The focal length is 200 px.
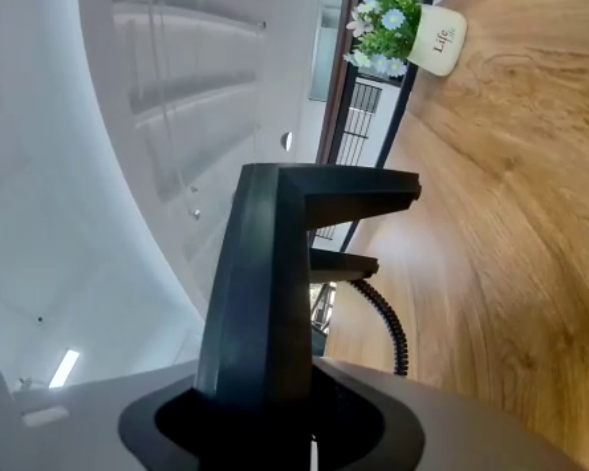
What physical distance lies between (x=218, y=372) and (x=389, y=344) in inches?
13.09

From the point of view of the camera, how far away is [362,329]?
0.44 metres

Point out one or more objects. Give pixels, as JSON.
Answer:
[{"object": "flower pot", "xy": [414, 29]}, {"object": "telephone", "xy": [273, 267]}]

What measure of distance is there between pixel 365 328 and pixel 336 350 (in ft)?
0.68

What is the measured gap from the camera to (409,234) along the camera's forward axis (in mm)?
367

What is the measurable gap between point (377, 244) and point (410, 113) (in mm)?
381

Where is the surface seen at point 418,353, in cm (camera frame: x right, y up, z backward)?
(16.6, -14.7, -21.6)

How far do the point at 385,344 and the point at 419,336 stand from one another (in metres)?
0.10

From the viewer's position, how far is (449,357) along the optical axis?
0.536 feet

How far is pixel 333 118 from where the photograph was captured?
70.3 cm

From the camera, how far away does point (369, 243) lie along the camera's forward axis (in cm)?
62.0

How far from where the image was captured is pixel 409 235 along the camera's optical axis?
1.198 ft

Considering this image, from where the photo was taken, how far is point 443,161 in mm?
293

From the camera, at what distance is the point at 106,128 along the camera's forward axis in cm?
88.7

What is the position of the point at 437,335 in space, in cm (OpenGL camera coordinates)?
(17.3, -11.2, -19.8)
